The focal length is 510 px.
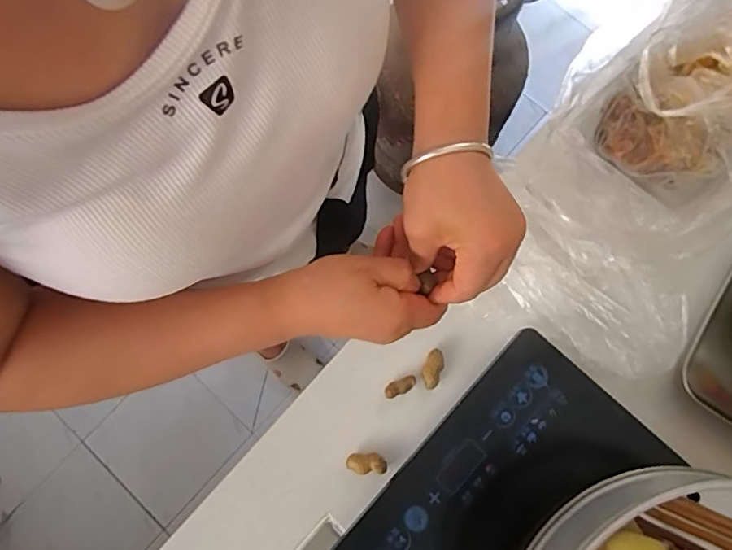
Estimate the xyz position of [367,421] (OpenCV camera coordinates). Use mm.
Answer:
(1, 146, 509)

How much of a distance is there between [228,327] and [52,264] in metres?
0.116

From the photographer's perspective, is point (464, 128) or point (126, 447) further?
point (126, 447)

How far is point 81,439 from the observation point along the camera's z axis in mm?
1319

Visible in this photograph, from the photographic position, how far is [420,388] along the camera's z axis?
0.513m

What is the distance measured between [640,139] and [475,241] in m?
0.310

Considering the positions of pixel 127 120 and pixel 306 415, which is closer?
pixel 127 120

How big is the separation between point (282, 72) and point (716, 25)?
424mm

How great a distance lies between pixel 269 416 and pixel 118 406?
1.324 ft

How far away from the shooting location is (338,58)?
0.887 feet

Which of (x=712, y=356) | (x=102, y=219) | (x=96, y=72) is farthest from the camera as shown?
(x=712, y=356)

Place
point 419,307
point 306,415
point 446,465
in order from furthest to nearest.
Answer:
point 306,415, point 446,465, point 419,307

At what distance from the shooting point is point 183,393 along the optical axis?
4.387 ft

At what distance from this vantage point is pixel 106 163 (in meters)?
0.229

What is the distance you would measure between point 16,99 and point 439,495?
41.6 cm

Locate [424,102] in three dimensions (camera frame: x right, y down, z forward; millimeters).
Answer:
(39, -116, 345)

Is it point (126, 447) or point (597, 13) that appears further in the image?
point (597, 13)

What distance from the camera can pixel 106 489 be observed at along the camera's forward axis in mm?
1329

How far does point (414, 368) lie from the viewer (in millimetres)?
516

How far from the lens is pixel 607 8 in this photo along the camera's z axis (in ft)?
5.294

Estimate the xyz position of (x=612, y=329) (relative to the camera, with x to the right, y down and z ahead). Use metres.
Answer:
(0.231, 0.052, 0.480)

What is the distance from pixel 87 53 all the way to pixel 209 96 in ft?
0.175

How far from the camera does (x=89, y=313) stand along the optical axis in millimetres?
346
